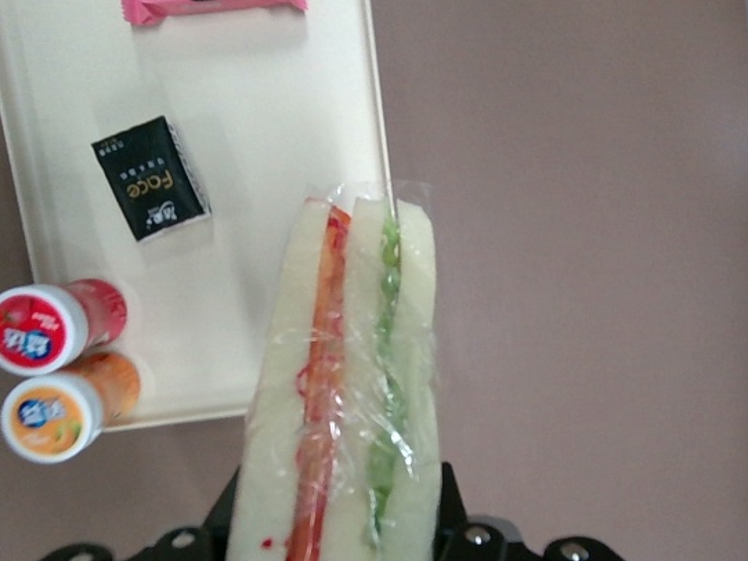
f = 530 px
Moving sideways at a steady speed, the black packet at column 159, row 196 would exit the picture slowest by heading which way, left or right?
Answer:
right
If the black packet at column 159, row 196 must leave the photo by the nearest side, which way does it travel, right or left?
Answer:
left
